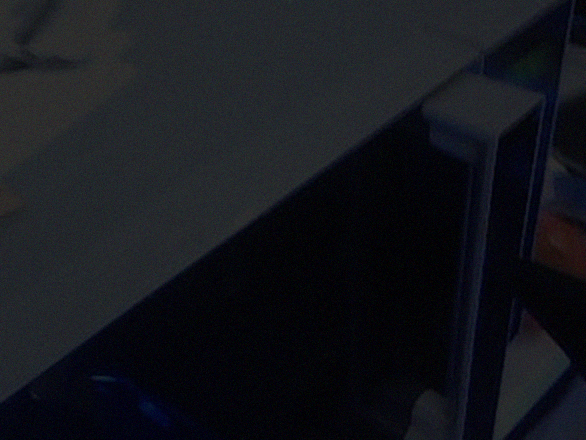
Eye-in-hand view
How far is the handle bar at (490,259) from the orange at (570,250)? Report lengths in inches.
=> ~8.6in
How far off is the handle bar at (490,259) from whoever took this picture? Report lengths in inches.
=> ~16.2in
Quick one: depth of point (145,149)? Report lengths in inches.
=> ~13.7in
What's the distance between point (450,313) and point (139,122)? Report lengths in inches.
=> ~6.9in
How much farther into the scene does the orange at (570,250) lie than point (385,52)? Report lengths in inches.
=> ~8.3in
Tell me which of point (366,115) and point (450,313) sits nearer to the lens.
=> point (366,115)
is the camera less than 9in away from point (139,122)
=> no
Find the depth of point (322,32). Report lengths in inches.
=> ~16.2in
